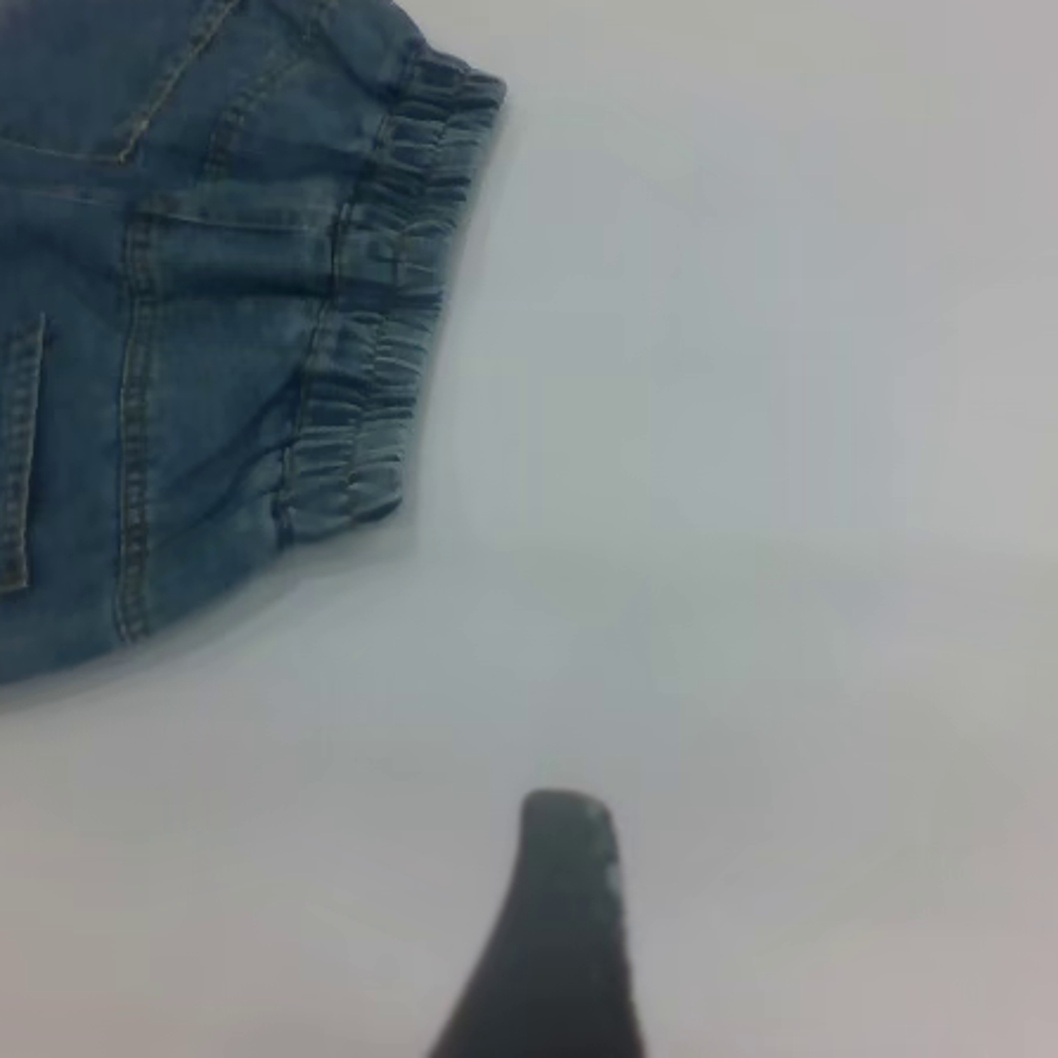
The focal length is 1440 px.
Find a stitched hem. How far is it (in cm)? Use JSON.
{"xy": [344, 467], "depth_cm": 48.0}
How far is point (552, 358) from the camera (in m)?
0.514
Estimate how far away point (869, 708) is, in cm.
43.4
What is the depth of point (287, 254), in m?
0.533
